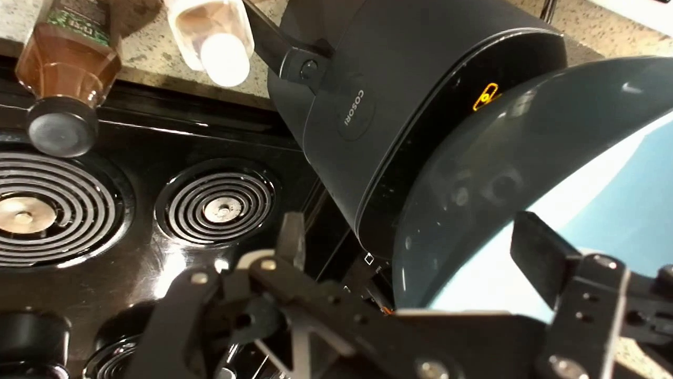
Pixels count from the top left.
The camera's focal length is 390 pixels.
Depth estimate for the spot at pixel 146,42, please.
roughly 0.441 m
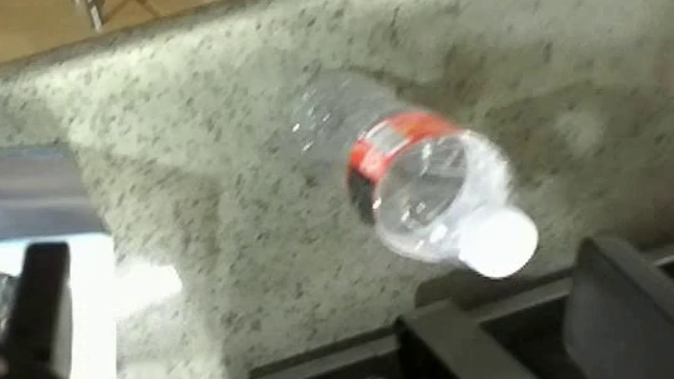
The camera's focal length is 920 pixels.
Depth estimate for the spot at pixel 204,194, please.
roughly 0.570 m
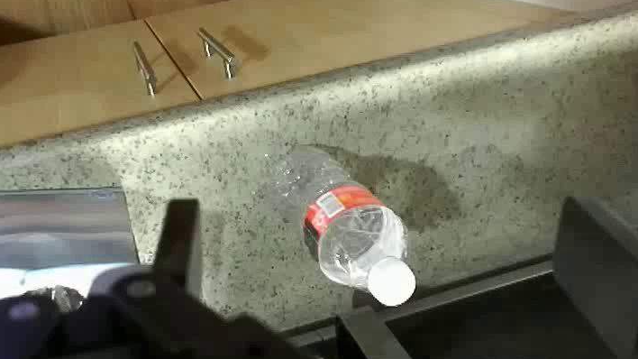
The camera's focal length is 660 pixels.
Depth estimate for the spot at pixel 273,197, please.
roughly 0.607 m
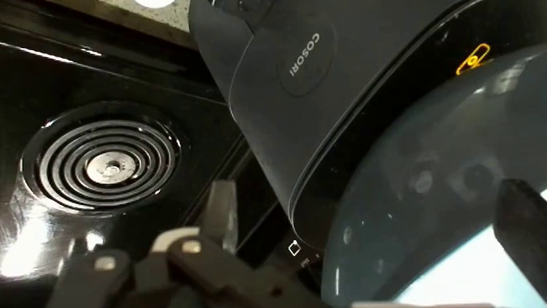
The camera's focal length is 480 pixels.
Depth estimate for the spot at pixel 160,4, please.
roughly 0.271 m
